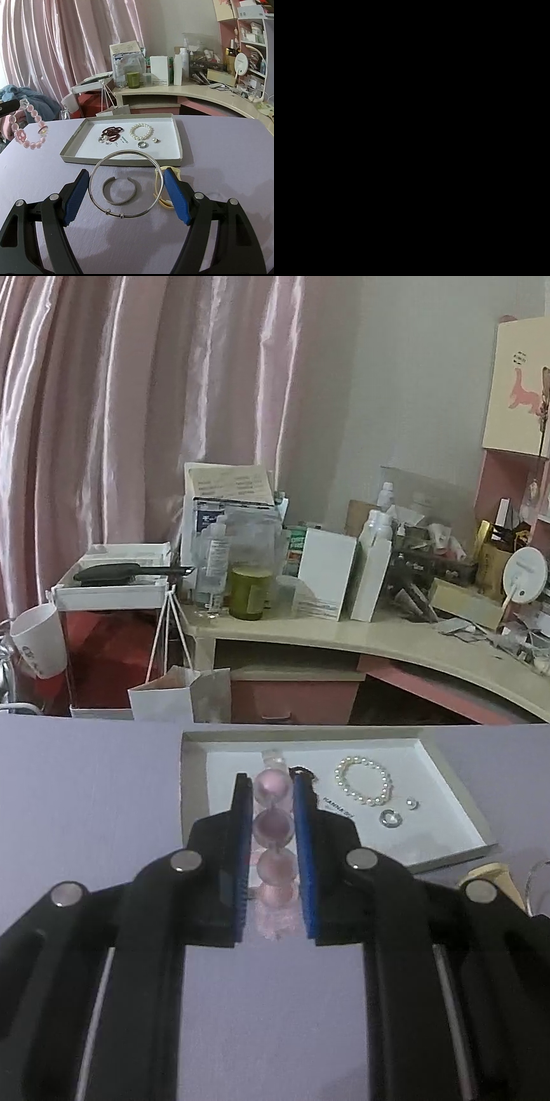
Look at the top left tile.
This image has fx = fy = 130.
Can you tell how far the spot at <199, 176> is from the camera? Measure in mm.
242 mm
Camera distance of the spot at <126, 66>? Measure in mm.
707 mm
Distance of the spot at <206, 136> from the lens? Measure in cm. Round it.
34 cm
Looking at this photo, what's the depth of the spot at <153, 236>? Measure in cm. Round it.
16 cm
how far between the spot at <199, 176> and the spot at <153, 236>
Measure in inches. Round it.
6 in
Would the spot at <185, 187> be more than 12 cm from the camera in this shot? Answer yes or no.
no
